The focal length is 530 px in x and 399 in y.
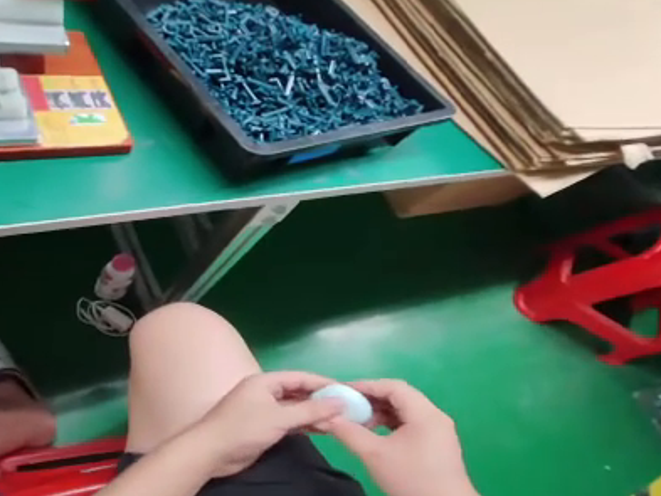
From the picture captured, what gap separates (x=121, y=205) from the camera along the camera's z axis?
38.1 centimetres

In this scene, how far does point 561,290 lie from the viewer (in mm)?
1561

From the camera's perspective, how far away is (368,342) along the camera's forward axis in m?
1.423

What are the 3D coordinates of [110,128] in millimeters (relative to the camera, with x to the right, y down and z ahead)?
(-171, -123, 383)

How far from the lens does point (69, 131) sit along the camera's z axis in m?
0.364

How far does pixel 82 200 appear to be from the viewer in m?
0.366

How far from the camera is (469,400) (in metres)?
1.415

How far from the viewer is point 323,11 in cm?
57.3

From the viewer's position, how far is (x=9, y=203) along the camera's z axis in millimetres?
343

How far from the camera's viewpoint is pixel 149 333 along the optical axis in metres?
0.543

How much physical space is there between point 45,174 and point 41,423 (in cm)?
67.6

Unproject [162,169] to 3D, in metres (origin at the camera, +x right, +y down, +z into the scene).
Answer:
(-0.135, -0.083, 0.403)

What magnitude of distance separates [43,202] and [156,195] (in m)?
0.083

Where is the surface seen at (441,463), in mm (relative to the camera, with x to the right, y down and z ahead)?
(76, 205, 395)

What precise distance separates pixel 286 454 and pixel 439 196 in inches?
43.63
